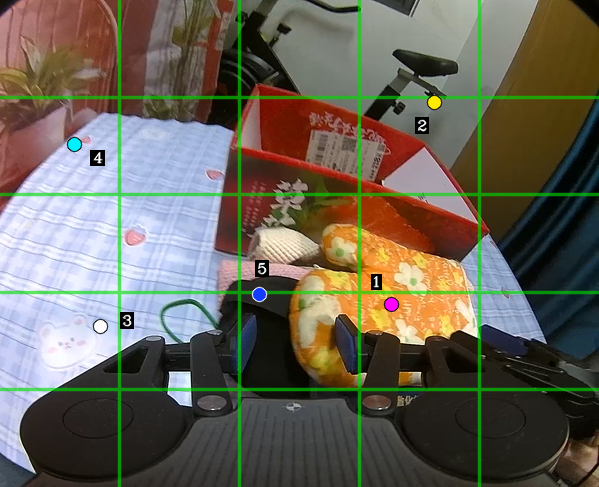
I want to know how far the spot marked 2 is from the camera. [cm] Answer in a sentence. The camera is 106.6 centimeters from the spot marked 2.
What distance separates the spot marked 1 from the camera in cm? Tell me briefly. 20.7 centimeters, roughly.
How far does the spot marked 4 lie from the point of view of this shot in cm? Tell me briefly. 34.5 centimeters, roughly.
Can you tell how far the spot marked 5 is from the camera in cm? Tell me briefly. Roughly 19.0 centimeters.
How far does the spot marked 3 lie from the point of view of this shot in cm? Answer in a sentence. It's roughly 20.2 centimeters from the lens.
